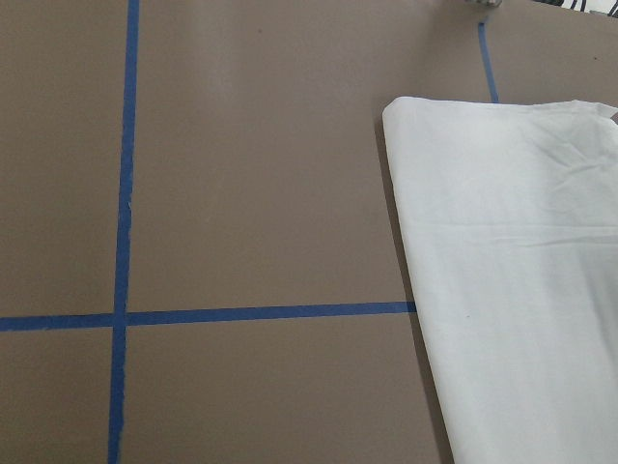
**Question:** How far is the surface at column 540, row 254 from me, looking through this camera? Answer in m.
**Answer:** That's 0.470 meters.

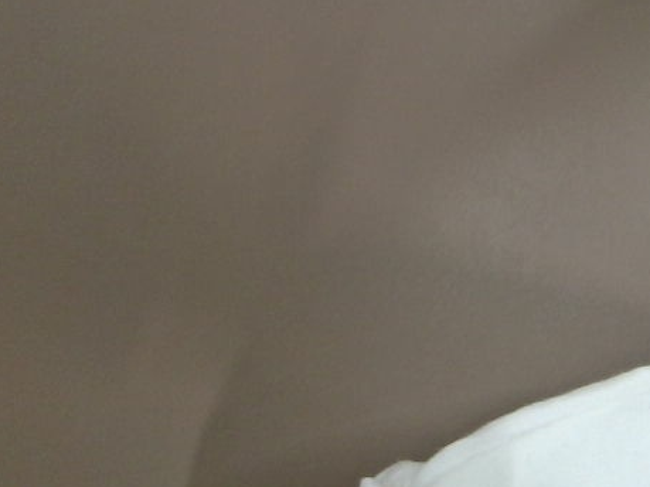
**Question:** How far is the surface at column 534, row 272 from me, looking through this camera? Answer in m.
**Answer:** That's 0.252 meters.

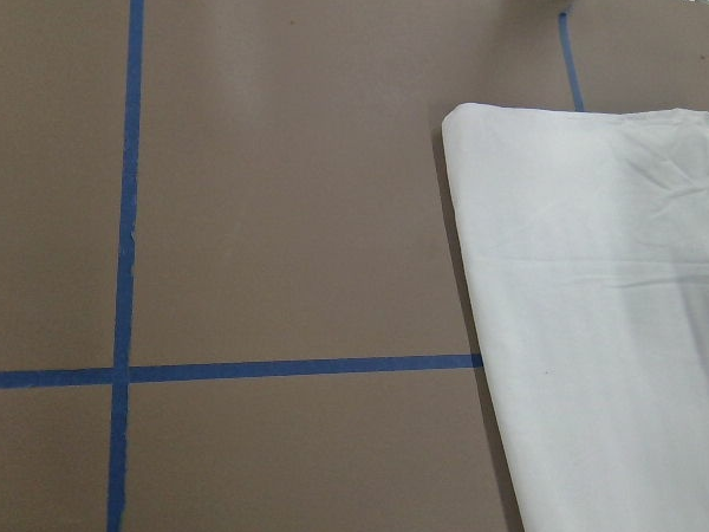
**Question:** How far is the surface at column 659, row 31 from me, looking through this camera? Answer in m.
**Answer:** That's 0.603 meters.

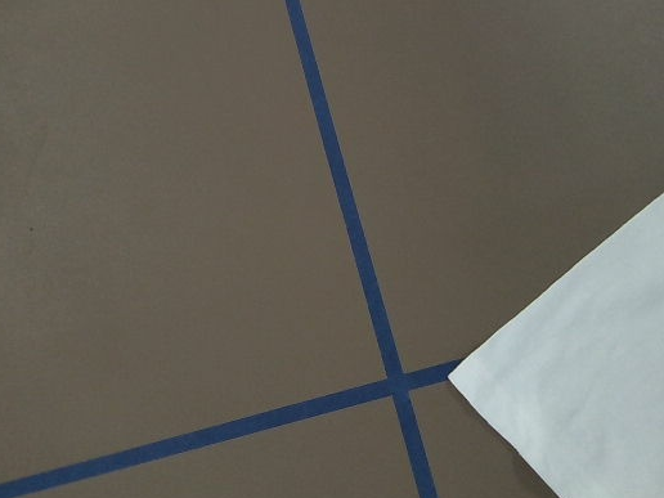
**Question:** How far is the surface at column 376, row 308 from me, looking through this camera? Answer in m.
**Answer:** That's 0.368 meters.

